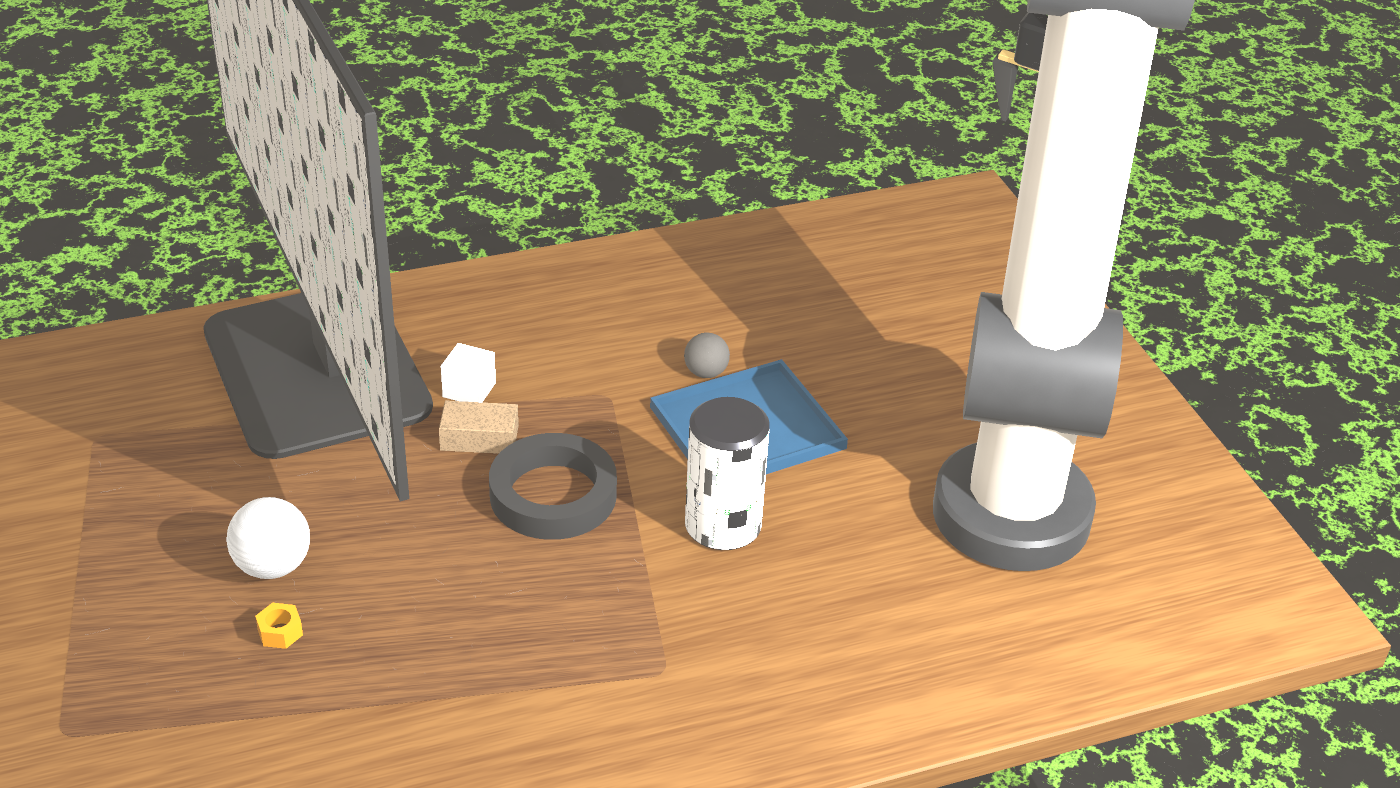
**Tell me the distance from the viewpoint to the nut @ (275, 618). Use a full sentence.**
From where the picture was taken, the nut @ (275, 618) is about 1.49 m away.

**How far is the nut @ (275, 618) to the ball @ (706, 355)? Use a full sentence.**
The distance separating the nut @ (275, 618) and the ball @ (706, 355) is roughly 0.47 m.

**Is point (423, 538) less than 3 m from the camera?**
Yes

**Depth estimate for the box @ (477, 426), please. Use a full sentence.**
The distance between the lens and the box @ (477, 426) is 1.65 m.

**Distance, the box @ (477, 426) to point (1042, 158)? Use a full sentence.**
Measured point to point, the box @ (477, 426) and point (1042, 158) are 0.56 m apart.

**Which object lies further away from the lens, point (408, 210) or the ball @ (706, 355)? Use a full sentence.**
When point (408, 210) and the ball @ (706, 355) are compared by camera distance, the farther is point (408, 210).

